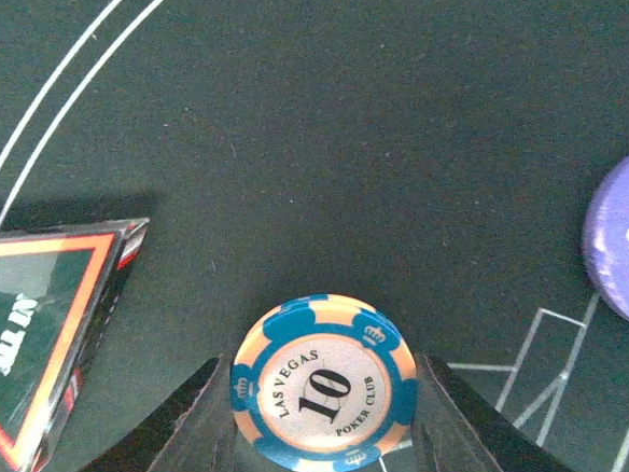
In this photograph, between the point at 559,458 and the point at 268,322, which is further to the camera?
the point at 559,458

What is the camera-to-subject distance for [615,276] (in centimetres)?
9.6

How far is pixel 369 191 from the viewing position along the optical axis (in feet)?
0.326

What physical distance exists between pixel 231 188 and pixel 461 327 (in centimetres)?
6.5

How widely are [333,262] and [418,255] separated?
0.020 meters

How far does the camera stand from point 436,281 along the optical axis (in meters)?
0.101

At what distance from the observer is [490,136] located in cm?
9.7

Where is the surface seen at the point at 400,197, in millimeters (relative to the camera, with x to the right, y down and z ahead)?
(20, -9, 99)

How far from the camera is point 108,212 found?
10.1 centimetres

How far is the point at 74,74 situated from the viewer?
9.7 cm

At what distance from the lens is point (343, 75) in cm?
9.7

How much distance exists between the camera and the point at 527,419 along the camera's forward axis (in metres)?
0.105

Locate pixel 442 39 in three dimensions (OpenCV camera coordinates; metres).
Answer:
(0.029, -0.045, 0.095)

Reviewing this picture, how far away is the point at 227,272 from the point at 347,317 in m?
0.033

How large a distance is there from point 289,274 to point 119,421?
0.191 ft

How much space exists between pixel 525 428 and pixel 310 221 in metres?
0.074

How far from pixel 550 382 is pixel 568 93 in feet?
0.227

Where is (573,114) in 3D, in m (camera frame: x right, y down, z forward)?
(0.060, -0.028, 0.096)

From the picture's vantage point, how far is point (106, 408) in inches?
4.17
